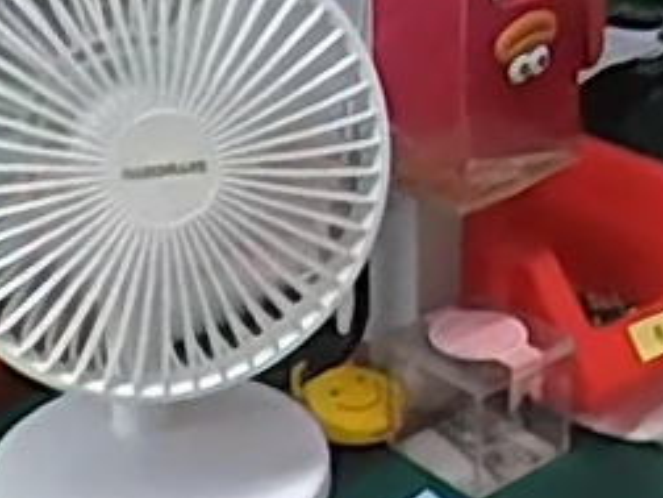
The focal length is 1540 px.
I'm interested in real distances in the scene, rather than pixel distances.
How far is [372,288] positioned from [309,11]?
6.99 inches

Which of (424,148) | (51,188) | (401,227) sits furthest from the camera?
(401,227)

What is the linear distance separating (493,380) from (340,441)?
0.268 ft

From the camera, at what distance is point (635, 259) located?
2.306ft

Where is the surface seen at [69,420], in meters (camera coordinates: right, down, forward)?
(-0.107, 0.069, 0.635)

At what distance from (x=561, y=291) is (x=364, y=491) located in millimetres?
114

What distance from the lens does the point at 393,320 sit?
670 mm

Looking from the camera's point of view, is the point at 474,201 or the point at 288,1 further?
the point at 474,201

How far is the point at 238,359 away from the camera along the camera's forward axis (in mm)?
559

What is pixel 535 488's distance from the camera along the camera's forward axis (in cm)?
64.1

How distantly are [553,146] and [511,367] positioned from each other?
0.292 ft

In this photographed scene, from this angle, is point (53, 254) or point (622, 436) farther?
point (622, 436)

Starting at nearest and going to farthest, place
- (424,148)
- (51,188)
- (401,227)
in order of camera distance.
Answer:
(51,188)
(424,148)
(401,227)

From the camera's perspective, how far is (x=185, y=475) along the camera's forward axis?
2.029ft

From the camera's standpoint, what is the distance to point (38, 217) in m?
0.53

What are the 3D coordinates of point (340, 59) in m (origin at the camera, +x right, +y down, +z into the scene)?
(0.003, -0.068, 0.549)

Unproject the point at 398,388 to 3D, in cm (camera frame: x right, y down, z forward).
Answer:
(2.9, 6.0, 66.3)

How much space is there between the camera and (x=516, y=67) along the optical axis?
22.94 inches

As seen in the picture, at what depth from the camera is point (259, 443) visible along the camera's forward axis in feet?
2.10

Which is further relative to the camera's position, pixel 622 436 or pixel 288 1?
pixel 622 436

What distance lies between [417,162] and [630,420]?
0.503 feet

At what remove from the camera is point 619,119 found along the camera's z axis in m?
1.07

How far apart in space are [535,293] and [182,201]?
177mm
